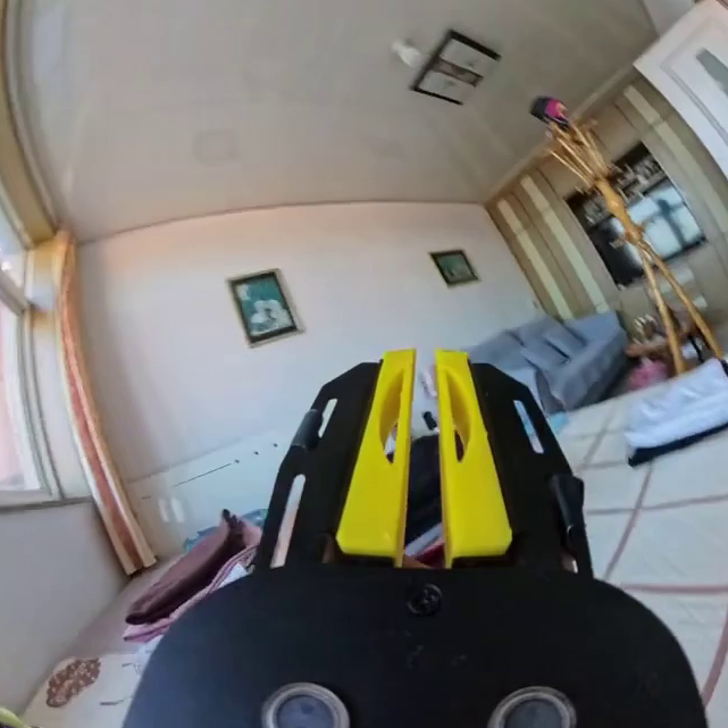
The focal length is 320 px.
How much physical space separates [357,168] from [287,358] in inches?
74.40

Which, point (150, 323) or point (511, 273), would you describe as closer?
point (150, 323)

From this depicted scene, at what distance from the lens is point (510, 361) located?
109.38 inches

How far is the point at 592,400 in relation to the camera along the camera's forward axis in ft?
6.828

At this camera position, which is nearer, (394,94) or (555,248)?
(394,94)

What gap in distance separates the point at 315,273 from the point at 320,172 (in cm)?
94.7

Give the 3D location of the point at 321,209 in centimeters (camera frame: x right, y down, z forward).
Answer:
(-46.7, -157.9, 307.8)

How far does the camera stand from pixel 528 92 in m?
2.083

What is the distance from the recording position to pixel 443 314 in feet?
10.237

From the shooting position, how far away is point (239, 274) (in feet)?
8.505

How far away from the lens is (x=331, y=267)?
2.893 metres

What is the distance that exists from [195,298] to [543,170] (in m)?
4.032

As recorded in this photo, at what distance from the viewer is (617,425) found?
0.828 m

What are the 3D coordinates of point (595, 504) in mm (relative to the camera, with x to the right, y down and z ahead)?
(515, 329, 560)

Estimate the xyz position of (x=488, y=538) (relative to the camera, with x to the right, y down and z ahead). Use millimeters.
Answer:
(26, 38, 60)

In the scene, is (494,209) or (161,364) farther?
(494,209)

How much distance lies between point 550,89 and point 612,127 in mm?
1006

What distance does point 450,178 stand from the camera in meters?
3.266

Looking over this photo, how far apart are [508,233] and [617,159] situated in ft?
5.748

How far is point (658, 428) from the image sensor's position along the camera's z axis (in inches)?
21.95

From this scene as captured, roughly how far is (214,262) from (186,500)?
1.888 m
